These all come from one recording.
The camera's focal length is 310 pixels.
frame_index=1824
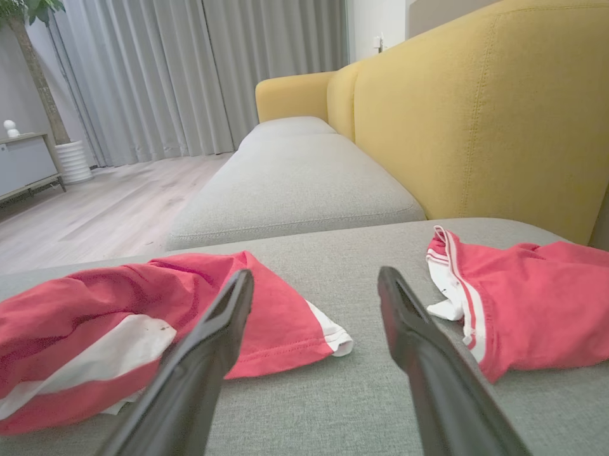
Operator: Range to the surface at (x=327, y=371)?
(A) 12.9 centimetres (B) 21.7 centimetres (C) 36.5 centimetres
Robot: (B) 21.7 centimetres
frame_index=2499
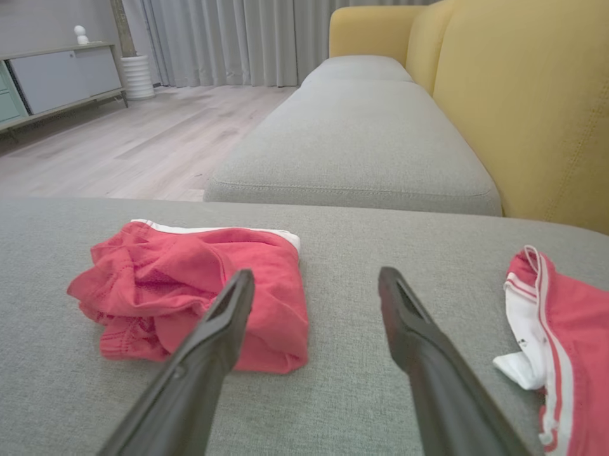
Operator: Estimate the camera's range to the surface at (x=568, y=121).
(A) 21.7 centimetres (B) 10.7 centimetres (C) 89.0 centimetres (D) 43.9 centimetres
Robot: (D) 43.9 centimetres
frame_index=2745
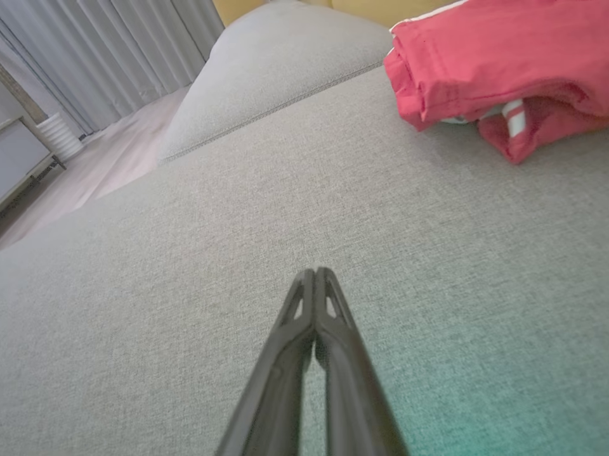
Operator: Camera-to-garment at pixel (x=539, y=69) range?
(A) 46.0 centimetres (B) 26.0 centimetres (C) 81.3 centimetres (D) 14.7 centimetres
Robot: (D) 14.7 centimetres
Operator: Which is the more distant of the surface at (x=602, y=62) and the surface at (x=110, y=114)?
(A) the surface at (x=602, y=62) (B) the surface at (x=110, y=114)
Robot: (B) the surface at (x=110, y=114)
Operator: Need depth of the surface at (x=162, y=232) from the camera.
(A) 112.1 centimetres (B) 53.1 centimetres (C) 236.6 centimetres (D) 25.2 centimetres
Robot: (D) 25.2 centimetres
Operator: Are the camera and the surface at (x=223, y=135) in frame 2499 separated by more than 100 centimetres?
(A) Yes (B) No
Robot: (A) Yes
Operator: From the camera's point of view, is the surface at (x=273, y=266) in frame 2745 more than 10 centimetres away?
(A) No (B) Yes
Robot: (B) Yes
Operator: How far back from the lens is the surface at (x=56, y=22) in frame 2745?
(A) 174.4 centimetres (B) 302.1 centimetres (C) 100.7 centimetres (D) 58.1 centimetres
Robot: (B) 302.1 centimetres
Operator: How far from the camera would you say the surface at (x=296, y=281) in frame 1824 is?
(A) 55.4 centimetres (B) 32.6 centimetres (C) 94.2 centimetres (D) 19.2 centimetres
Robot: (B) 32.6 centimetres
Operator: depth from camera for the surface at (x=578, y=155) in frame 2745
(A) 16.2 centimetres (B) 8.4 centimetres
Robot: (A) 16.2 centimetres
